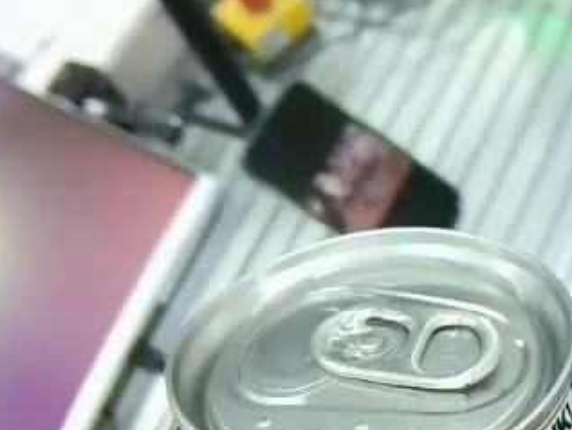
Q1. What is the depth value of point (188, 284) in cm? Number only.
A1. 61.1

Q2. What depth would a depth sensor at the camera report for point (273, 13) in cm? Number only.
A2. 65.4

Q3. Estimate the camera's range to the can at (383, 382). Give it in cm. Number only.
A3. 9.8

Q4. Work out how far point (210, 331) is from the camera's viewpoint. Give it in cm. Number only.
A4. 11.5

Q5. What's the distance from my viewpoint to point (103, 38) in cm? Number only.
A5. 67.7

Q6. what is distance of point (538, 253) to the camera
Give it in cm. Number only.
A6. 50.5

Q7. So which is further, point (446, 24) or point (381, 365)?
A7. point (446, 24)

